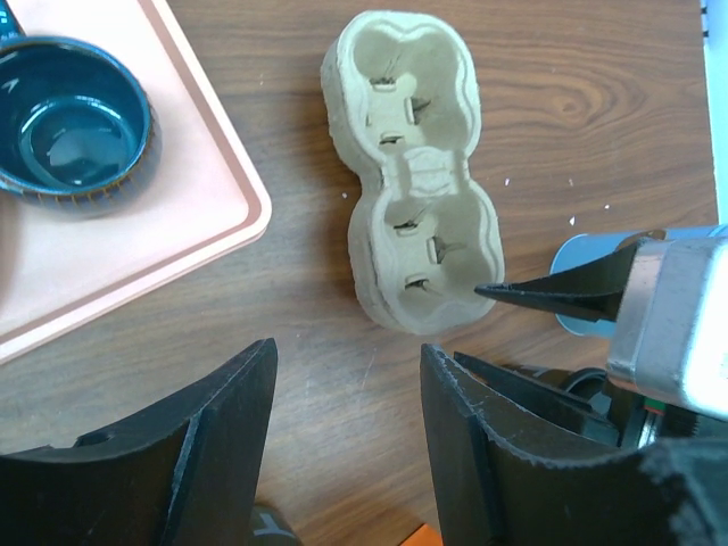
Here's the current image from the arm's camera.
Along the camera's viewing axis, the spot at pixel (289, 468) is 0.337 meters out.
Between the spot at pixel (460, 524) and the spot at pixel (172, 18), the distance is 0.303 meters.
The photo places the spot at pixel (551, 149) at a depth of 0.446 meters.
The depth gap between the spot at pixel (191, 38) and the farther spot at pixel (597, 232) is 0.174 meters.
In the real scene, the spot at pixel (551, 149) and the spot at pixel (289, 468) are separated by 0.384 meters, point to point.
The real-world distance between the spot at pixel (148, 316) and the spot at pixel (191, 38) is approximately 0.194 meters.
